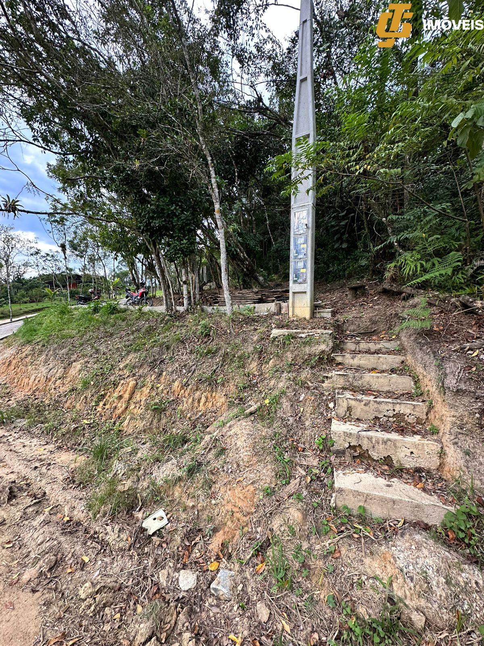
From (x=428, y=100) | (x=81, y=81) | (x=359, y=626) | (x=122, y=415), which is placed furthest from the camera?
(x=81, y=81)

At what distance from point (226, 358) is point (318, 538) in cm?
224

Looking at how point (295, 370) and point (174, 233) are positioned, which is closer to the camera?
point (295, 370)

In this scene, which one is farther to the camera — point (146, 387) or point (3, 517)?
point (146, 387)

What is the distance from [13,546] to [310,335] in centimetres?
375

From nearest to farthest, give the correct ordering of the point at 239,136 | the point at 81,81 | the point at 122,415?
the point at 122,415, the point at 81,81, the point at 239,136

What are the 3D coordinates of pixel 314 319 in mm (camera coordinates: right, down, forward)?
(1192, -63, 3939)

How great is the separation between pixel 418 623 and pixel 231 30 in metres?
10.4

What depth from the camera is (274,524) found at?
1.88 metres

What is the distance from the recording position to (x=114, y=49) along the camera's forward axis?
4.85 m

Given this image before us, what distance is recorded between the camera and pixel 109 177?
5.39 metres

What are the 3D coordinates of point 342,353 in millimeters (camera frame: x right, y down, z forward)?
(1246, 382, 2963)

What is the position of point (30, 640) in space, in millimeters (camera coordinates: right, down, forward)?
(-1440, 2160, 1632)

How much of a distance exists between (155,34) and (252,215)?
215 inches

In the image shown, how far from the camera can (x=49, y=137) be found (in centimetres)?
534

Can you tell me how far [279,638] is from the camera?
144 centimetres

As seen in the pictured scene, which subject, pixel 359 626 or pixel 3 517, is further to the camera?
pixel 3 517

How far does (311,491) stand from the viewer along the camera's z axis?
1.94m

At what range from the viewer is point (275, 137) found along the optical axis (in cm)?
772

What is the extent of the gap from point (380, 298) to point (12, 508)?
20.1ft

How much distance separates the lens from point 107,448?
10.3ft

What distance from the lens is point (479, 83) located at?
6.27 ft

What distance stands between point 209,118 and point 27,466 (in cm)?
704
